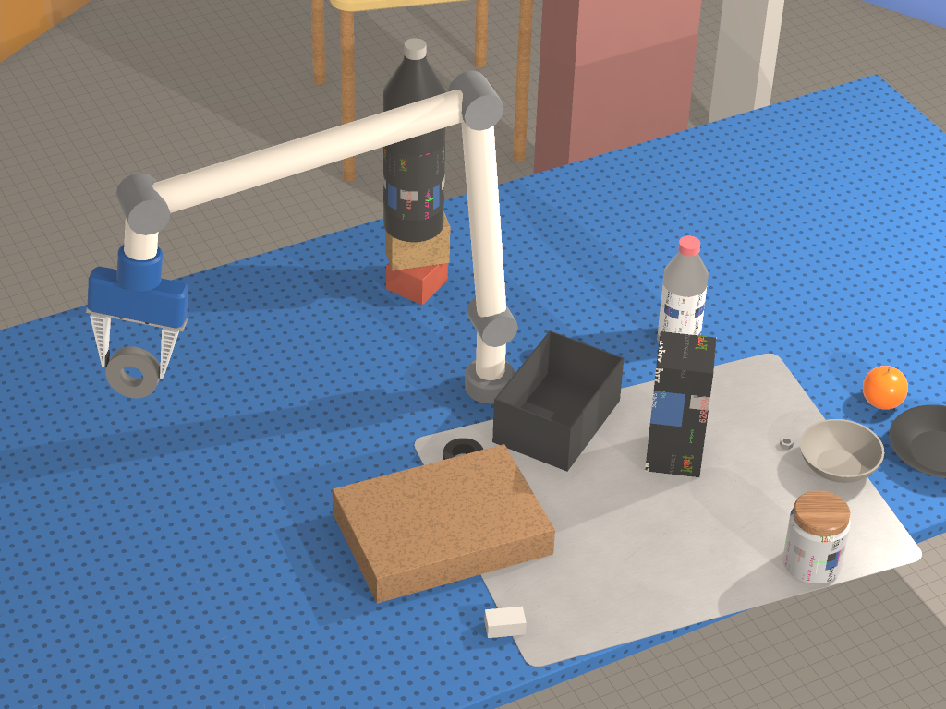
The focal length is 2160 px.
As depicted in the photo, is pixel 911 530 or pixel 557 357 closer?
pixel 911 530

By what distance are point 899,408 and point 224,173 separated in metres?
1.042

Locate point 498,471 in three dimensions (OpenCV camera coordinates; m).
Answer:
(0.034, 0.156, 2.875)

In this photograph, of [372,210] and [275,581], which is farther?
[372,210]

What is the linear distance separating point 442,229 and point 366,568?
0.607 m

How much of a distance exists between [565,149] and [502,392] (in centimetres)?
131.4

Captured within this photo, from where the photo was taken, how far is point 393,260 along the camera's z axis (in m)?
3.174

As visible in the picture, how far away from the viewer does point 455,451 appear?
2.959 meters

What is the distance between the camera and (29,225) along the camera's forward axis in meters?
4.539

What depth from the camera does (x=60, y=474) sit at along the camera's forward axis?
2.919 metres

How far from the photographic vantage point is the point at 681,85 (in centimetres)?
419.4

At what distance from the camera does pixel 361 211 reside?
460.4 centimetres

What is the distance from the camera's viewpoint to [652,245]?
3.328m

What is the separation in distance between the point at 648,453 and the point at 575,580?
232mm

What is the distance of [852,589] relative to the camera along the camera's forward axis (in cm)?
381.8

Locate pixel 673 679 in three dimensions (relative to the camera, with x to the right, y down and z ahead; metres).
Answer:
(0.340, 0.551, 3.651)

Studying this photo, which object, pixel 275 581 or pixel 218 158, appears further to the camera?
pixel 218 158
